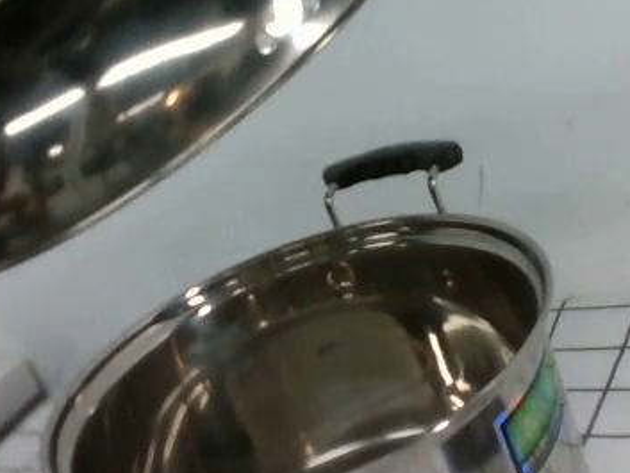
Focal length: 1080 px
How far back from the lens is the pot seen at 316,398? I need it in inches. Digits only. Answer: 22.1
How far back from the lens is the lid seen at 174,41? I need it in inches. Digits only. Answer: 10.5
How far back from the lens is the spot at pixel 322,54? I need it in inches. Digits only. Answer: 25.5
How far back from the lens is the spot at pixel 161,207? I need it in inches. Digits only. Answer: 29.6
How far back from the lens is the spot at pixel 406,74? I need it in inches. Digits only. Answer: 24.9
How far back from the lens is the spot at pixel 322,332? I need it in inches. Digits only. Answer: 22.1
